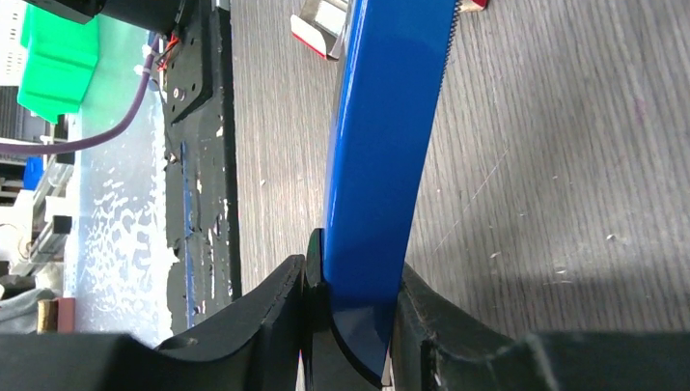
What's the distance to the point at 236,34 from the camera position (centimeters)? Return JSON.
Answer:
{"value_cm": 30.3}
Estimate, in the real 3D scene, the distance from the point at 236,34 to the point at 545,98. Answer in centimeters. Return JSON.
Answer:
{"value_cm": 23.6}
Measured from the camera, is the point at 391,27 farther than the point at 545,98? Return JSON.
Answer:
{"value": false}
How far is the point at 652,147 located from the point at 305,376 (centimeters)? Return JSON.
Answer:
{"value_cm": 11.5}
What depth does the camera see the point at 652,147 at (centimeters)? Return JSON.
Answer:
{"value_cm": 11.0}
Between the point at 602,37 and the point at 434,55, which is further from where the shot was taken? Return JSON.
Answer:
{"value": "point at 602,37"}
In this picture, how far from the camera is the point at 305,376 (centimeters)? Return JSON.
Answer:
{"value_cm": 12.0}
